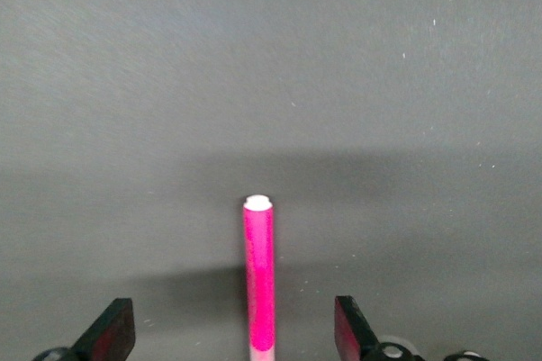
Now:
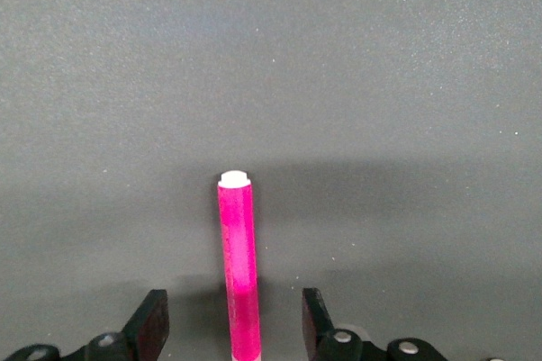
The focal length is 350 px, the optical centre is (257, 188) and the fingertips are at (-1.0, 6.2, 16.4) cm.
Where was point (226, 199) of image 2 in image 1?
[251, 219]
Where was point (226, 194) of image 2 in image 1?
[251, 215]
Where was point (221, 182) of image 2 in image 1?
[247, 204]
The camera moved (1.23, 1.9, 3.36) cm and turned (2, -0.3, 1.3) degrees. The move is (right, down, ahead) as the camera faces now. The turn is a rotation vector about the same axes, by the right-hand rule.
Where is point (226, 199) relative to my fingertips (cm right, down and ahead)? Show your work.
In image 1: (251, 219)
Lens distortion: small
Corrected for the turn = (251, 219) rotated by (-2, 0.3, -1.3) degrees = (254, 231)
Shift in y = 231 − 199 = 32 px
Pixels from centre = 231 − 188 = 43 px
Depth = (focal length × move down − pixels from centre × move ahead) / shift = (350 × 1.9 − 43 × 3.36) / 32 = (665 − 144.48) / 32 = 520.52 / 32 = 16.3 cm
Right of the camera = (x − centre x) × depth / focal length = (226 − 257) × 16.3 / 350 = -1.4 cm
Down from the camera = (y − centre y) × depth / focal length = (199 − 188) × 16.3 / 350 = 0.5 cm
Offset = (right, down, depth) − fingertips = (-1.4, 0.5, 16.3) − (-1.0, 6.2, 16.4) = (-0.4, -5.7, -0.1) cm
Between the fingers? no
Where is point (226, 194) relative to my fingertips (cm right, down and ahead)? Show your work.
In image 1: (251, 215)
Lens distortion: small
Corrected for the turn = (251, 215) rotated by (-2, 0.3, -1.3) degrees = (254, 227)
Shift in y = 227 − 194 = 33 px
Pixels from centre = 227 − 188 = 39 px
Depth = (focal length × move down − pixels from centre × move ahead) / shift = (350 × 1.9 − 39 × 3.36) / 33 = (665 − 131.04) / 33 = 533.96 / 33 = 16.2 cm
Right of the camera = (x − centre x) × depth / focal length = (226 − 257) × 16.2 / 350 = -1.4 cm
Down from the camera = (y − centre y) × depth / focal length = (194 − 188) × 16.2 / 350 = 0.3 cm
Offset = (right, down, depth) − fingertips = (-1.4, 0.3, 16.2) − (-1.0, 6.2, 16.4) = (-0.4, -5.9, -0.2) cm
Between the fingers? no
